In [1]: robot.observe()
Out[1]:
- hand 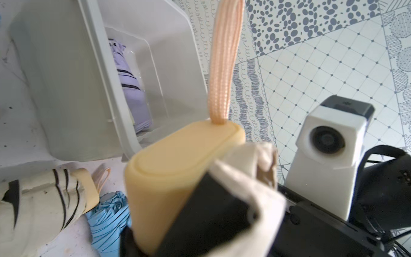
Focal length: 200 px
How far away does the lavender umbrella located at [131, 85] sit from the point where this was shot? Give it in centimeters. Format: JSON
{"result_cm": 36.3}
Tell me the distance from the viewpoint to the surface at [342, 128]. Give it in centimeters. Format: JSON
{"result_cm": 12.9}
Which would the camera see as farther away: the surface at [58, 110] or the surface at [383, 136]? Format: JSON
{"result": "surface at [383, 136]"}
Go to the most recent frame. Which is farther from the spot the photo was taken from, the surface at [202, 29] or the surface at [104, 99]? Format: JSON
{"result": "surface at [202, 29]"}
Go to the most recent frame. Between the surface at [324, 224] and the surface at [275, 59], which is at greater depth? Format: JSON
{"result": "surface at [275, 59]"}
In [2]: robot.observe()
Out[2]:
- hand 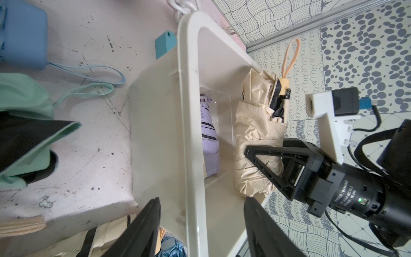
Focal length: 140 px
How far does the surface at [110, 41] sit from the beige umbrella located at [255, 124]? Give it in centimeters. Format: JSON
{"result_cm": 23.1}
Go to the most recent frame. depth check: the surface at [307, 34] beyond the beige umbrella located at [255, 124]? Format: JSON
{"result": true}
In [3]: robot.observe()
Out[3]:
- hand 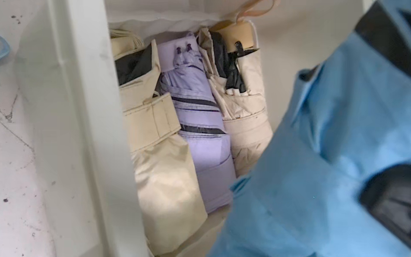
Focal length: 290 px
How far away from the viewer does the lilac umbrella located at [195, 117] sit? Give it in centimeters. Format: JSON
{"result_cm": 26.7}
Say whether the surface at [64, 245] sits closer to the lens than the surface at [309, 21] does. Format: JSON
{"result": true}
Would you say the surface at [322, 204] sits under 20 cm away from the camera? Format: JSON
{"result": true}
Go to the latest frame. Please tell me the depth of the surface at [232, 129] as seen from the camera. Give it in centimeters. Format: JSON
{"result_cm": 31.2}
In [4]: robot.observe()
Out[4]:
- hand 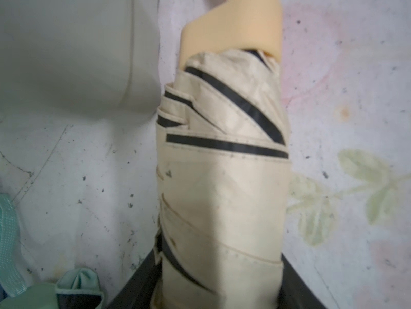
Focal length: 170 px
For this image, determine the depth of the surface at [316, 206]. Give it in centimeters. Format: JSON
{"result_cm": 9.3}
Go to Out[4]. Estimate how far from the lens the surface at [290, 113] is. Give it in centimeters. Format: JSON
{"result_cm": 9.6}
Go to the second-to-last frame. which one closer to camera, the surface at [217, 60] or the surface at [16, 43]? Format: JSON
{"result": "surface at [16, 43]"}
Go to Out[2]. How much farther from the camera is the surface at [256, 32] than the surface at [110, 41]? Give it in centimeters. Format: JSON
{"result_cm": 40.7}
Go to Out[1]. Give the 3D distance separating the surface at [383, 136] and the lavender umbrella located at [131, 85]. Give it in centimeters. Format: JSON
{"result_cm": 70.2}
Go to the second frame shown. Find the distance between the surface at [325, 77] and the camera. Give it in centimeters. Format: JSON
{"result_cm": 52.1}
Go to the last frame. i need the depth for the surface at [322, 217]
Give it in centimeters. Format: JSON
{"result_cm": 9.3}
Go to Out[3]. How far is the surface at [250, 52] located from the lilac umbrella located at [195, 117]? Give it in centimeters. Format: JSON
{"result_cm": 8.5}
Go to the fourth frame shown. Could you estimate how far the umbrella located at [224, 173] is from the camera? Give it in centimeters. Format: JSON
{"result_cm": 5.7}
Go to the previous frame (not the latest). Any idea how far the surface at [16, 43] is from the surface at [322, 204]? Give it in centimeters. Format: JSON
{"result_cm": 20.4}
